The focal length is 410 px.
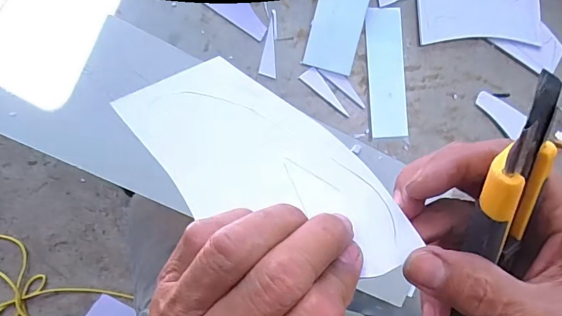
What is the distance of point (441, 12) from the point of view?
1.407 feet

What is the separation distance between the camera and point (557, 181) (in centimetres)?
17.6

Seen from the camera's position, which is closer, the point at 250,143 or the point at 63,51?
the point at 250,143

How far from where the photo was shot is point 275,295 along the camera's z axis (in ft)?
0.459

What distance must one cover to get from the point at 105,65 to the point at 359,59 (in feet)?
0.806

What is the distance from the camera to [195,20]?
397mm

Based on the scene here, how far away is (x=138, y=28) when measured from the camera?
39.0 centimetres

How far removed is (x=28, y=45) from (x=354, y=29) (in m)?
0.316

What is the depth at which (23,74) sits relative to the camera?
382mm

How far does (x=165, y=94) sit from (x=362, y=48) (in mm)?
259

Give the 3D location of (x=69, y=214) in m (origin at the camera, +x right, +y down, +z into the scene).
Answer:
(-0.559, 0.148, 1.097)

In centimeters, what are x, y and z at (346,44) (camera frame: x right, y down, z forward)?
(6.6, -11.3, 41.4)

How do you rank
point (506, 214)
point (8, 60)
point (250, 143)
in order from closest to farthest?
point (506, 214) → point (250, 143) → point (8, 60)

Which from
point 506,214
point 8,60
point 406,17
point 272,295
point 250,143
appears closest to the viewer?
point 272,295

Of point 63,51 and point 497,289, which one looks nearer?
point 497,289

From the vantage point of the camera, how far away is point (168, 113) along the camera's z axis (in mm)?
216

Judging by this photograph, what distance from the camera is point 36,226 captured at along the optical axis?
3.565 feet

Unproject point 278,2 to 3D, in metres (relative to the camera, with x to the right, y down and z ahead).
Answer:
(-0.002, -0.154, 0.410)

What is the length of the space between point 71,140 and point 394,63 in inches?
12.67

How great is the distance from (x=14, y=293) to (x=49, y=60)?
92.3cm

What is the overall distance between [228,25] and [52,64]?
0.173 m

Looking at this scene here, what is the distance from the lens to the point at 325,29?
16.10 inches
